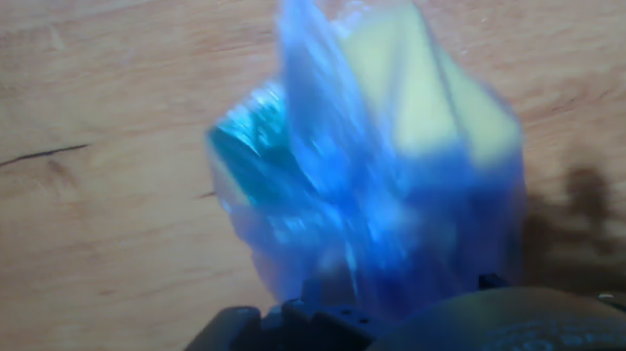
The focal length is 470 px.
How far back from the lens is pixel (48,328)? -> 16.7 in
Let me know the depth of pixel (604,66). -> 13.3 in
Please tell me the depth of pixel (77,72) as seen from the camera. -> 15.5 in
